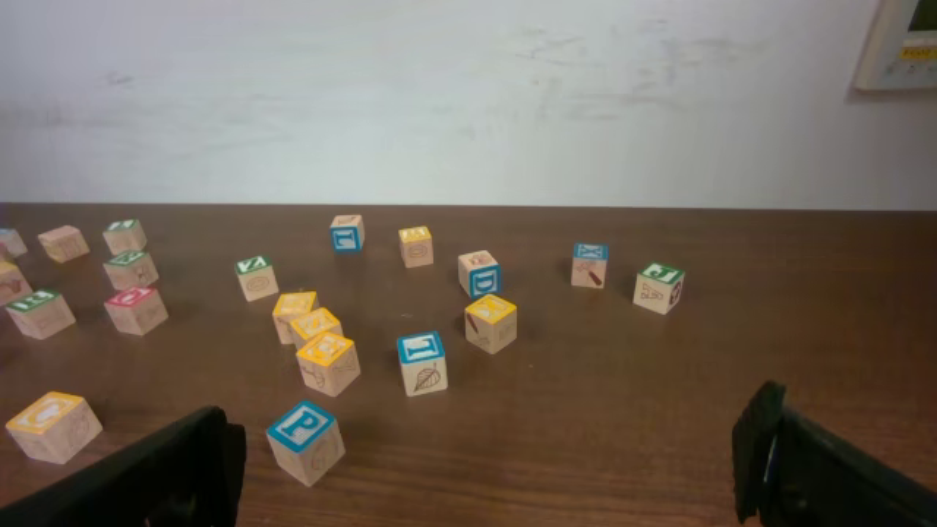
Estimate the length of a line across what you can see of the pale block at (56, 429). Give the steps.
True size ~ 4.0 cm
Edge pixels: (36, 402), (74, 453)
Apparent size = sqrt((74 - 36)**2 + (453 - 402)**2) = 64 px
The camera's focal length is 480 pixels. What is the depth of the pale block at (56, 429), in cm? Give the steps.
Distance = focal length * true size / apparent size = 480 * 4.0 / 64 = 30.0 cm
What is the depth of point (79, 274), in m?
0.518
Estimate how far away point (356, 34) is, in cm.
54.4
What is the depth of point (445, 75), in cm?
55.4
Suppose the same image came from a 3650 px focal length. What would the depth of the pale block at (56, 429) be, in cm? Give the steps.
Distance = focal length * true size / apparent size = 3650 * 4.0 / 64 = 228.1 cm
